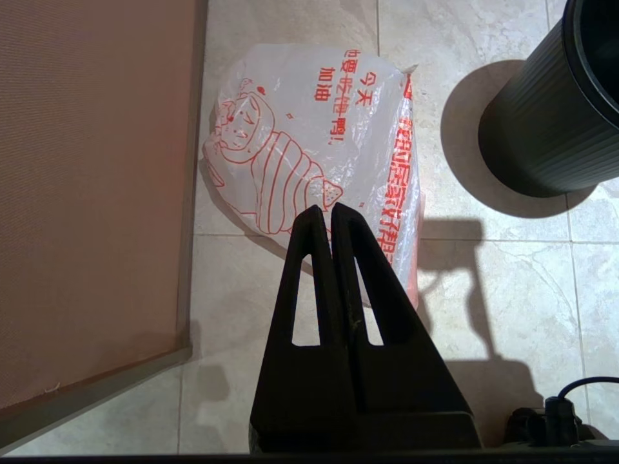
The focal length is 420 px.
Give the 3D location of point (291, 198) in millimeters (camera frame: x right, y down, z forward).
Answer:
(-26, -45, 553)

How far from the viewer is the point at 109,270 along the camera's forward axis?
0.389m

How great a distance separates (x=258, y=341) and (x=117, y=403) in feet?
0.756

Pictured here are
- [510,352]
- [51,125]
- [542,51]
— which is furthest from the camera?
[510,352]

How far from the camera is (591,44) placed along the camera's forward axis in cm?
62.3

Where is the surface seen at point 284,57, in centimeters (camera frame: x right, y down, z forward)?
(-3.8, -25.1, 60.3)

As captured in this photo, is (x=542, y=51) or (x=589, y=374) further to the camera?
(x=589, y=374)

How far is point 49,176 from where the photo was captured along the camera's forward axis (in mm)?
292

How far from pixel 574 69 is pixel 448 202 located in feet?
0.923

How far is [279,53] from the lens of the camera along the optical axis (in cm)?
60.6

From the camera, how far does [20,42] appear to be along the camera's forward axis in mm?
258

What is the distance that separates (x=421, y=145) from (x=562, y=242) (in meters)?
0.275

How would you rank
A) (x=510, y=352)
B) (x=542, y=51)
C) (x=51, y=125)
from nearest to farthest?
(x=51, y=125), (x=542, y=51), (x=510, y=352)

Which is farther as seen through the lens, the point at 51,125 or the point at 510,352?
the point at 510,352

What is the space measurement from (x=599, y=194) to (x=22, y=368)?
81.9cm

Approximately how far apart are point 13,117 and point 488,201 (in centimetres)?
65.5

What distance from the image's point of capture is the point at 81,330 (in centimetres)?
34.2

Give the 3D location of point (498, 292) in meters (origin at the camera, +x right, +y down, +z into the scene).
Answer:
(0.296, 0.096, 0.678)

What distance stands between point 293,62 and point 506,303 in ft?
1.613

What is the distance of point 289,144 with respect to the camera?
0.550m

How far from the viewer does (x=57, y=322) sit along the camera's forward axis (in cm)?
30.7

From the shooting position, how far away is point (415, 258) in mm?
612

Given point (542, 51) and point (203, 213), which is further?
point (203, 213)
